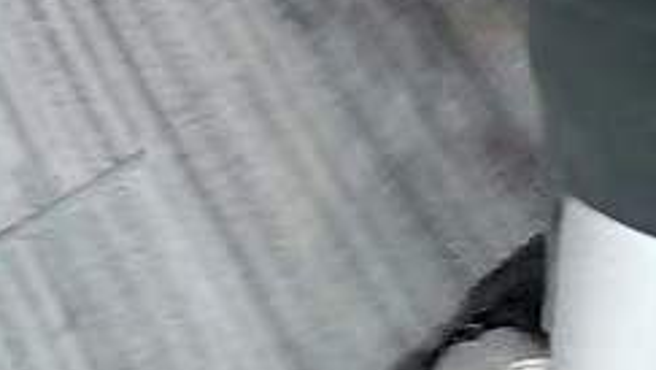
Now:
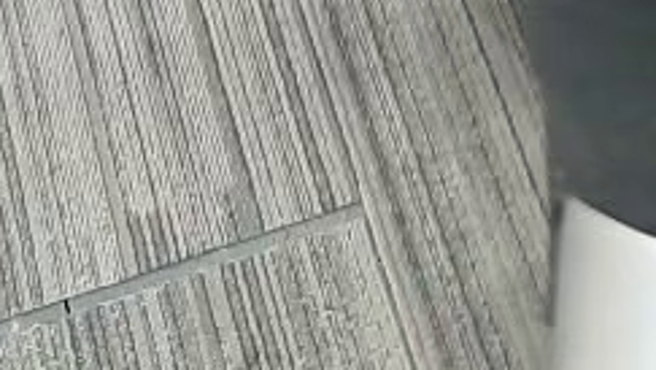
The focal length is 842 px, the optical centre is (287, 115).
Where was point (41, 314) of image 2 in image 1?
out of view
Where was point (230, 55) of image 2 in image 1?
out of view
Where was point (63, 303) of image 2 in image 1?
out of view
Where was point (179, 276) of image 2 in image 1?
out of view
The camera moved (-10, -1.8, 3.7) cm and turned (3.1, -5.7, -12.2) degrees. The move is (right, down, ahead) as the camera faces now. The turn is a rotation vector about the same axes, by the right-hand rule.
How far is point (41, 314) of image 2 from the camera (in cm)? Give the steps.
In image 1: out of view, so can't triangulate
Depth ≈ 60.5 cm
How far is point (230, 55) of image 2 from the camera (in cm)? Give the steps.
In image 1: out of view, so can't triangulate
Depth ≈ 62.3 cm
